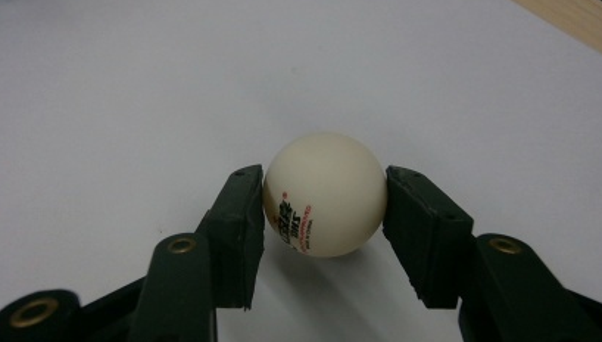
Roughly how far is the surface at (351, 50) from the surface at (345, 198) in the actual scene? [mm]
About 112 millimetres.
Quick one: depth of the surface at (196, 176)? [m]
Approximately 0.130 metres.
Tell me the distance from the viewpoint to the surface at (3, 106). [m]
It's roughly 0.136 metres from the lens.
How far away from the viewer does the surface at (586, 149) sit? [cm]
Looks like 15.3 centimetres.
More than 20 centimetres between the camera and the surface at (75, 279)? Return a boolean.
False
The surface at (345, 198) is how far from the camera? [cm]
Looks like 8.1 centimetres.
